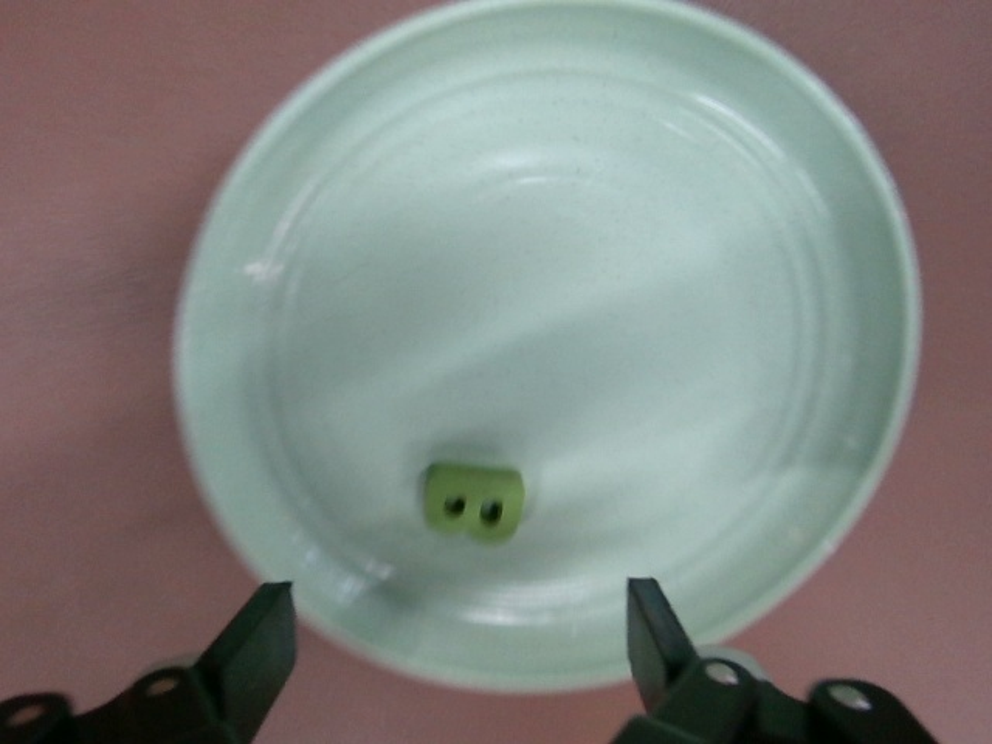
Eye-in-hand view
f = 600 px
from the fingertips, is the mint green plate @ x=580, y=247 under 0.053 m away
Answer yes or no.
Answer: No
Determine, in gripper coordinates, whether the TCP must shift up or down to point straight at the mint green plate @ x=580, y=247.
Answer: Up
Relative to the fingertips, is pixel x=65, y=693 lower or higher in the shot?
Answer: Lower
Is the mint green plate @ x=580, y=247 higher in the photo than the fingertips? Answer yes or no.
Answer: Yes
